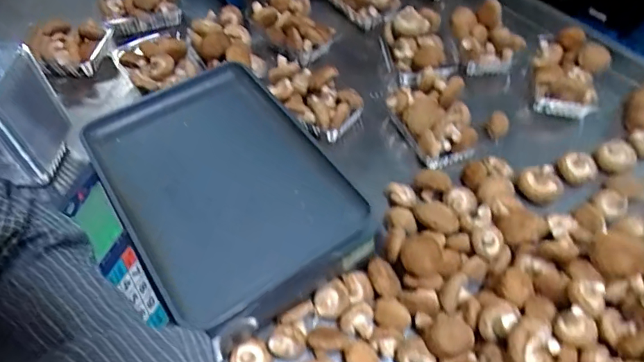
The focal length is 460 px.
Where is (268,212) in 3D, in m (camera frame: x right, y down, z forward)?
(-0.065, 0.038, 0.560)

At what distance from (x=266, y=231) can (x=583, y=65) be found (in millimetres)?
595

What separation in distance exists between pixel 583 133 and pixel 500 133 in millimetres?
171

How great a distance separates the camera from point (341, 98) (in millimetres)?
774

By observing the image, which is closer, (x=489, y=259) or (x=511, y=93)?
(x=489, y=259)

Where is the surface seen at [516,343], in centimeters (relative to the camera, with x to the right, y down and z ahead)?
(19.6, 16.4, 46.3)

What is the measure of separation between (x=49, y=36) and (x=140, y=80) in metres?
0.210

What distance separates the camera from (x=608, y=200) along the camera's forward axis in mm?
657

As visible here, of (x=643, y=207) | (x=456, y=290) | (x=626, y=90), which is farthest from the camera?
(x=626, y=90)

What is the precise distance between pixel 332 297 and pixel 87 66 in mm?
631

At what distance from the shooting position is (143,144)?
0.610 meters

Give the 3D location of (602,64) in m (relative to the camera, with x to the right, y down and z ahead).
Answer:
(0.458, -0.190, 0.750)

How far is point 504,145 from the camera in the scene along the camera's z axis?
904 millimetres

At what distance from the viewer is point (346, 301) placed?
56.6 cm

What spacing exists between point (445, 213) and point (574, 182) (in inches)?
9.60

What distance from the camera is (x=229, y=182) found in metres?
0.577

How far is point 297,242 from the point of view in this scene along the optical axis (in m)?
0.546

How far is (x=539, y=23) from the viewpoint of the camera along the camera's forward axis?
0.888m

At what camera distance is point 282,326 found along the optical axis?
542 millimetres

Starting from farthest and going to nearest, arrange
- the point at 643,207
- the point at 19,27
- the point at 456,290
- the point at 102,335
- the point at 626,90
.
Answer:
the point at 19,27 > the point at 626,90 > the point at 643,207 > the point at 456,290 > the point at 102,335

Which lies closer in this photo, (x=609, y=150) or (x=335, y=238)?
(x=335, y=238)

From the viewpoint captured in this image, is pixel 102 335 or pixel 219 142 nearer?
pixel 102 335

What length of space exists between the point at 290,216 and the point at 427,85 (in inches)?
14.70
